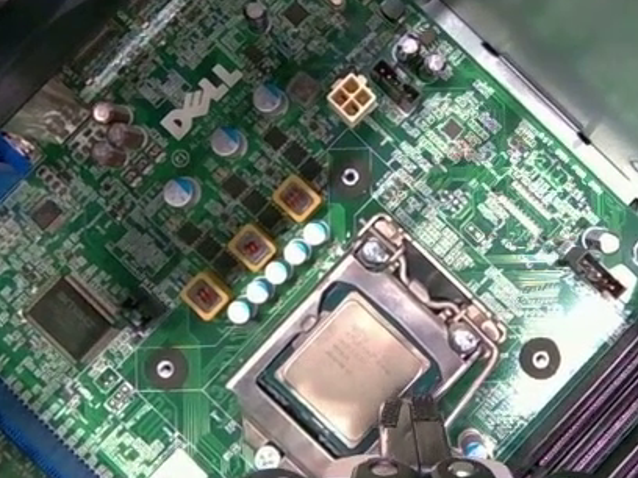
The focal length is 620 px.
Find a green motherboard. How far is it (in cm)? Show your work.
Position in the image: (96, 288)
Edge pixels: (100, 477), (484, 68)
Apparent span = sqrt((484 - 100)^2 + (477 - 68)^2) = 561 px
Real span: about 16.0 cm
Distance = focal length * real span / apparent span = 620 * 16.0 / 561 = 17.7 cm
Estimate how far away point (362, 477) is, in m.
0.10
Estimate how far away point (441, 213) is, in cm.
17.8
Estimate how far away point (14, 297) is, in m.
0.17
